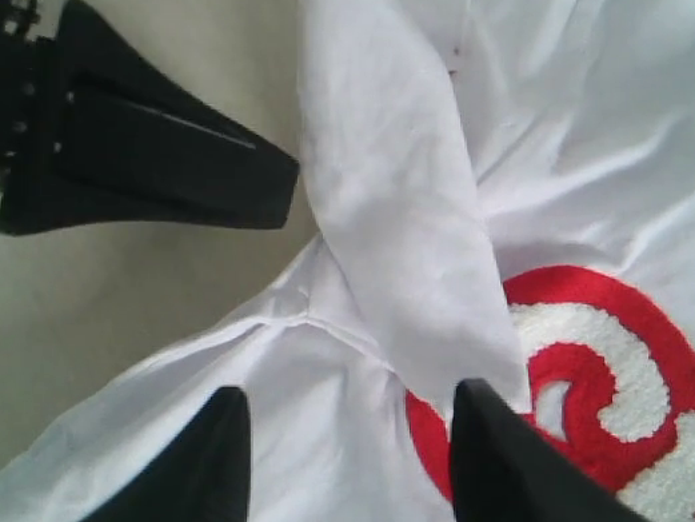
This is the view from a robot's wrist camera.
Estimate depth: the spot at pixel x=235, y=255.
23 cm

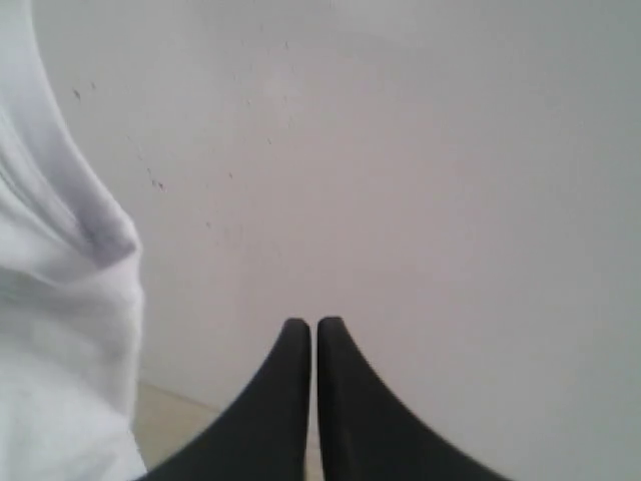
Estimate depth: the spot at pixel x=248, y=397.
8 cm

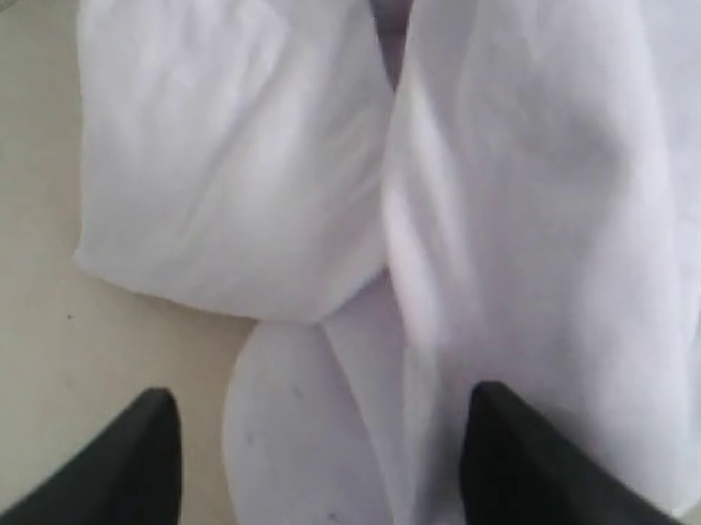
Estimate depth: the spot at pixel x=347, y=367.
19 cm

